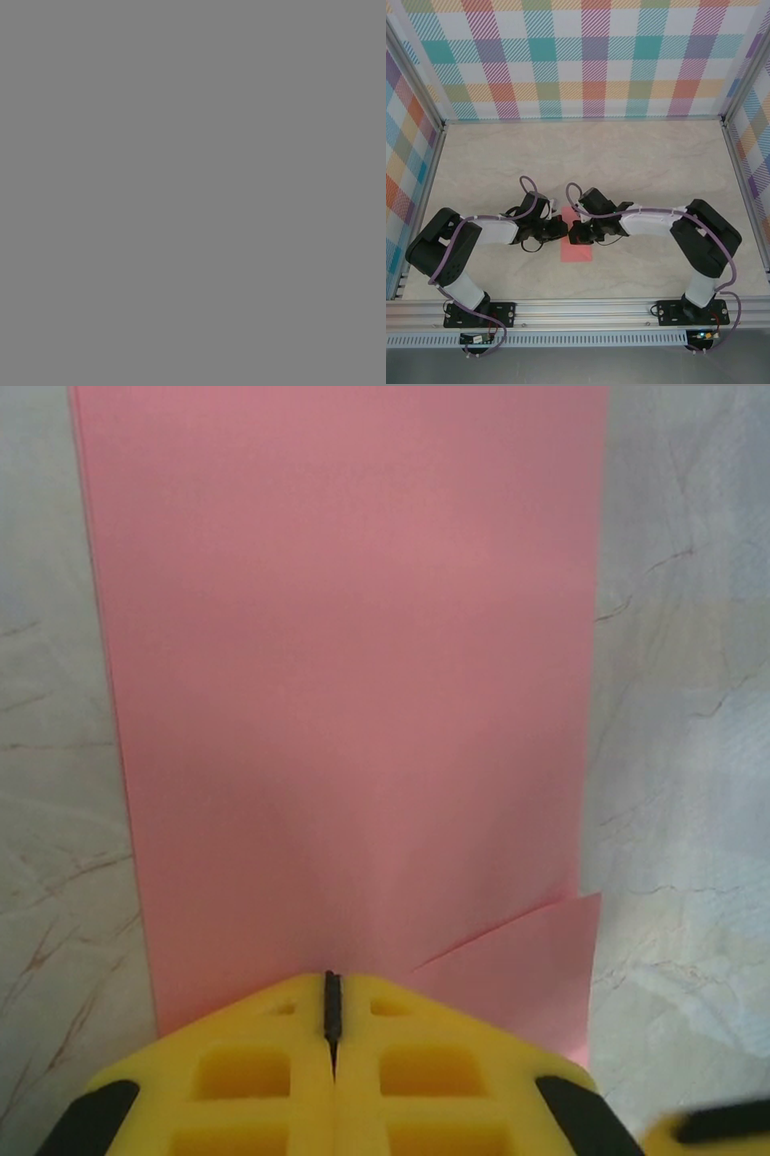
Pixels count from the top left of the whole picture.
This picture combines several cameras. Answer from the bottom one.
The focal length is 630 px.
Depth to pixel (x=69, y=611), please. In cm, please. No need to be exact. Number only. 6
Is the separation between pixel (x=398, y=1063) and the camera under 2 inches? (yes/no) No
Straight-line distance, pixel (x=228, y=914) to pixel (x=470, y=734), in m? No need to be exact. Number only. 0.05
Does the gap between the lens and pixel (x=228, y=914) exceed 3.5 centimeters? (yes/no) Yes
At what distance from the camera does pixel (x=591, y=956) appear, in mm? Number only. 159
